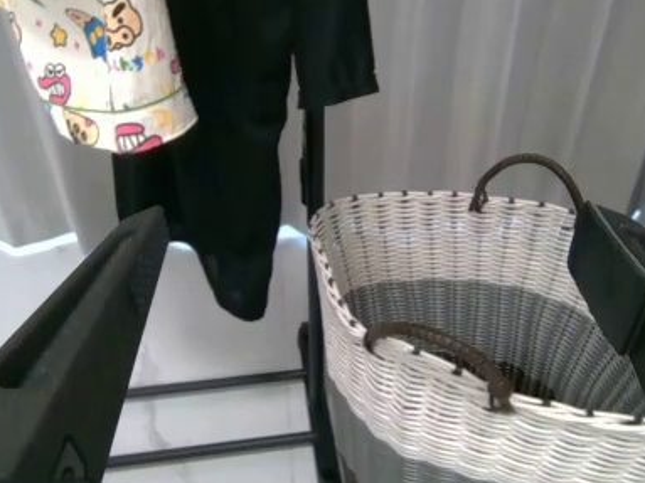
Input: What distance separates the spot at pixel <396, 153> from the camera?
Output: around 1326 millimetres
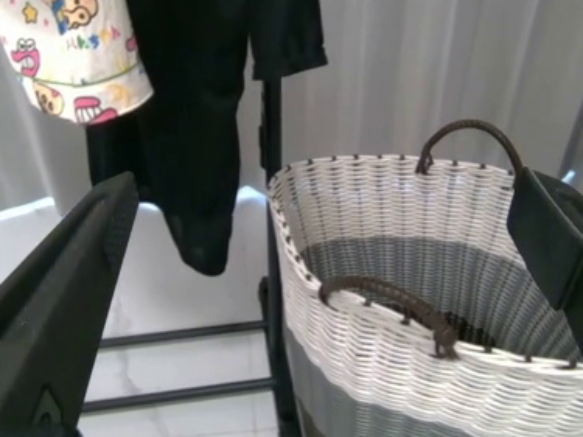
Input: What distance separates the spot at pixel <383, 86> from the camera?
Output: around 1277 millimetres
